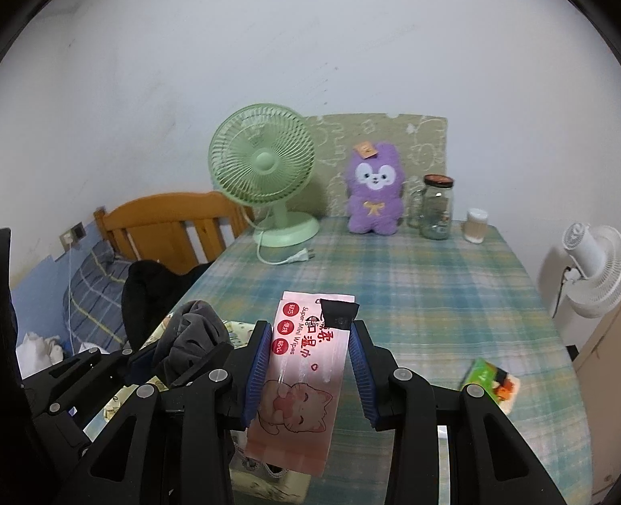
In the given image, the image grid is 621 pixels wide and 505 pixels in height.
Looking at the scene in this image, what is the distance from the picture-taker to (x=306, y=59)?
1.576ft

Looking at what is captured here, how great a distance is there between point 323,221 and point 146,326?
667mm

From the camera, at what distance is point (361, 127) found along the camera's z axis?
54.9cm

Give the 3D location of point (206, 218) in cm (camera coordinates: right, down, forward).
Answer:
(-34.7, -11.7, 77.3)

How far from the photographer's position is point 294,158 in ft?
1.496

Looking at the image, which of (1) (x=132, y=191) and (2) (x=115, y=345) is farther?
(1) (x=132, y=191)

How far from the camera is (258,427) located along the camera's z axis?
90 millimetres

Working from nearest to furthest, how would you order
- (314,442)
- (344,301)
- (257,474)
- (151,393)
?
(151,393) → (314,442) → (344,301) → (257,474)

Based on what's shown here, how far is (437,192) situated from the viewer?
1.562 feet

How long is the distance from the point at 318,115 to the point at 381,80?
0.186 metres

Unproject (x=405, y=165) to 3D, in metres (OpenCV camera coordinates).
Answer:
(0.240, -0.224, 0.570)

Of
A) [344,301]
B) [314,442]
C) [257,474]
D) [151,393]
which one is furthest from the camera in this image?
[257,474]

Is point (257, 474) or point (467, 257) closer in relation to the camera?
point (257, 474)

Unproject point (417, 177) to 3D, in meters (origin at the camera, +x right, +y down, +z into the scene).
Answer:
(0.275, -0.196, 0.576)

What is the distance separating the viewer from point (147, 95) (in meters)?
0.591

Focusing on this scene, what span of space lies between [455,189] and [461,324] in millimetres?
404

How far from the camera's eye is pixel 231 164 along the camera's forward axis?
0.441 m

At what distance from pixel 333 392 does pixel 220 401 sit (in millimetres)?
52

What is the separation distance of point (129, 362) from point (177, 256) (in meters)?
0.922

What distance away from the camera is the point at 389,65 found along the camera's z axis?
17.53 inches

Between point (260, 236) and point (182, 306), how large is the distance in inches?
18.51

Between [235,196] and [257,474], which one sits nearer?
[257,474]

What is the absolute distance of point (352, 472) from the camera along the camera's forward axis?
6.64 inches
